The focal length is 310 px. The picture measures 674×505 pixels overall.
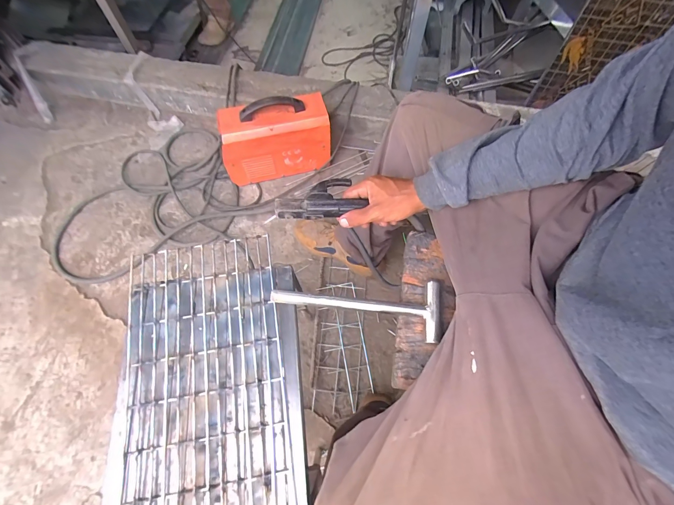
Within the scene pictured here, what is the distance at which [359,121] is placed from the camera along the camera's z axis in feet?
3.412

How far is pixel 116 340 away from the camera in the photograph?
0.854m

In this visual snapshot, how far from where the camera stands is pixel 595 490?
277 millimetres

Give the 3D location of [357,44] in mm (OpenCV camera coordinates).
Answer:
(118, -1183, 1765)

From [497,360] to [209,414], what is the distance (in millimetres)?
374

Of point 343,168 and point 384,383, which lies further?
point 343,168

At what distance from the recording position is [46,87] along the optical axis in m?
1.150

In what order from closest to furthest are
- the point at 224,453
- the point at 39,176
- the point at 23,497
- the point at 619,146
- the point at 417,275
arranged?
the point at 619,146 → the point at 224,453 → the point at 417,275 → the point at 23,497 → the point at 39,176

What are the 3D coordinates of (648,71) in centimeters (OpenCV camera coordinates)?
(27.8, -16.1, 27.7)

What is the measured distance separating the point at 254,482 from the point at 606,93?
0.594 m

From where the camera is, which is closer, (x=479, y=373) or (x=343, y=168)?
(x=479, y=373)

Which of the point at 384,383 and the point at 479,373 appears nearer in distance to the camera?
the point at 479,373

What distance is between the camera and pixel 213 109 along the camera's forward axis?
3.648ft

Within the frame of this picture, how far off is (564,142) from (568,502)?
35.4cm

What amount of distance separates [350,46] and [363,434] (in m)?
1.963

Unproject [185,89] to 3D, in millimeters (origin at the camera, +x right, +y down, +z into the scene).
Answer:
(-528, -568, 1083)

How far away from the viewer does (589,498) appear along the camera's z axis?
27.6cm

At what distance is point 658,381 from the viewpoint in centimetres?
22.3

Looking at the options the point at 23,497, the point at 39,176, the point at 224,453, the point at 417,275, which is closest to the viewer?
the point at 224,453

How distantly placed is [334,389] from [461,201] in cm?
59.1

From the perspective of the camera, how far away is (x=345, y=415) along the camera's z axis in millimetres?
773

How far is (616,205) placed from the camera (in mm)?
356

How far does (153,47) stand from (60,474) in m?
1.637
